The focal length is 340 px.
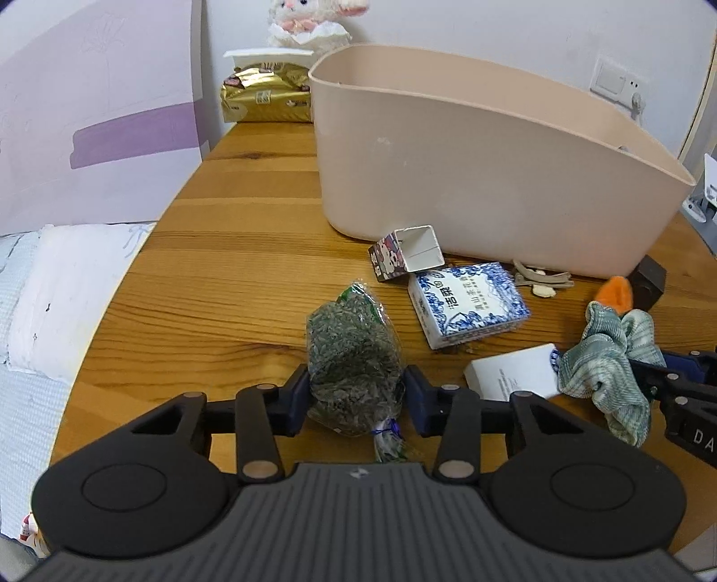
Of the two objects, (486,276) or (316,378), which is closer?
(316,378)

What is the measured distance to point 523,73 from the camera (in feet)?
0.875

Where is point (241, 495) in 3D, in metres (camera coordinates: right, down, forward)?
(-0.022, 0.037, 0.050)

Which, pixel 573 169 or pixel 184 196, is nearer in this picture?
pixel 573 169

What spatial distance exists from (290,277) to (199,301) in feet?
0.213

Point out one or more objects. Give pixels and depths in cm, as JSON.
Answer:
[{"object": "wooden counter", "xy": [233, 269], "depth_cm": 22.4}, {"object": "gold packet", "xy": [263, 96], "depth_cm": 36.9}, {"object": "small open-ended carton", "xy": [406, 252], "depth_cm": 17.8}]

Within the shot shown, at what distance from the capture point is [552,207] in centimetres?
17.8

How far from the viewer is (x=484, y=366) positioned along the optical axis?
166 millimetres

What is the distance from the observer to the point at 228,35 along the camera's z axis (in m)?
0.457

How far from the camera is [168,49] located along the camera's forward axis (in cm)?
40.1

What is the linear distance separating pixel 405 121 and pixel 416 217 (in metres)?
0.068

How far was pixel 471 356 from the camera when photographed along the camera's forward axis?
18.7 centimetres

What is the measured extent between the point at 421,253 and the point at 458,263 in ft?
0.225

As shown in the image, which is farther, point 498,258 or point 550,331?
point 498,258

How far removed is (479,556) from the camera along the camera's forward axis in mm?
36

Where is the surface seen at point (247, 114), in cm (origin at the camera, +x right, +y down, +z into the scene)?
(-15.4, -24.1, 39.0)

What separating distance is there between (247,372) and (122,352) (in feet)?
0.300

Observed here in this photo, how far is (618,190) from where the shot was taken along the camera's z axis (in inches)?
6.05
